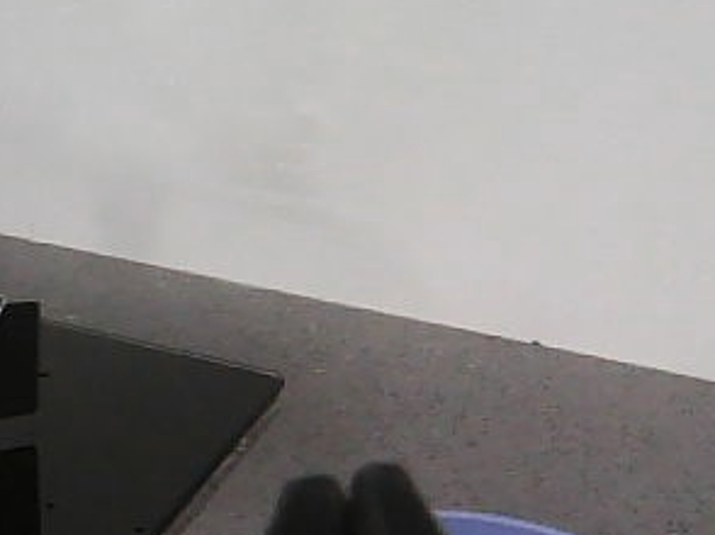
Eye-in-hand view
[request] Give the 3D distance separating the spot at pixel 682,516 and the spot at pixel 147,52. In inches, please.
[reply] Approximately 14.1 in.
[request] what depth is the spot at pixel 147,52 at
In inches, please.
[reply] Approximately 25.0 in.
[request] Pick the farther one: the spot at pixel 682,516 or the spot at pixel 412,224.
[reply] The spot at pixel 412,224.
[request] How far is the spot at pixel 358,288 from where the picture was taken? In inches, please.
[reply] Approximately 25.5 in.
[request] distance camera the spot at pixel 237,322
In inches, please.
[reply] Approximately 24.3 in.
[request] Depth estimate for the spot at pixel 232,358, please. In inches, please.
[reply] Approximately 22.8 in.
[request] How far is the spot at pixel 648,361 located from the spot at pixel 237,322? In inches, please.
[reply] Approximately 8.3 in.
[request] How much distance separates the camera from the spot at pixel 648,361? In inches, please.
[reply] Approximately 24.1 in.
